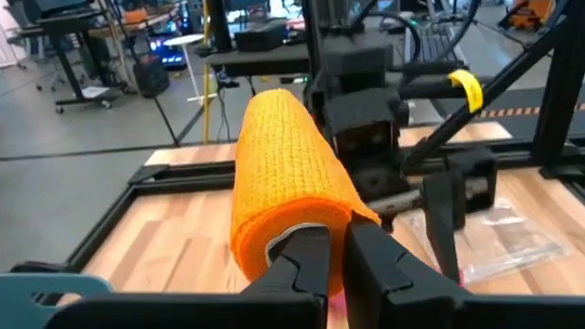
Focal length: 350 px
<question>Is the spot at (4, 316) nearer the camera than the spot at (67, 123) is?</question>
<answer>Yes</answer>
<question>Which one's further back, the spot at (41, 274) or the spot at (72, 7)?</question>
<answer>The spot at (72, 7)</answer>
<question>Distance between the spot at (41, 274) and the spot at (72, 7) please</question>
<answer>14.2 ft</answer>
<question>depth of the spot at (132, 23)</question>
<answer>12.7 ft</answer>
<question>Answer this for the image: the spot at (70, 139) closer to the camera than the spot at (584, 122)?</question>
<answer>No</answer>
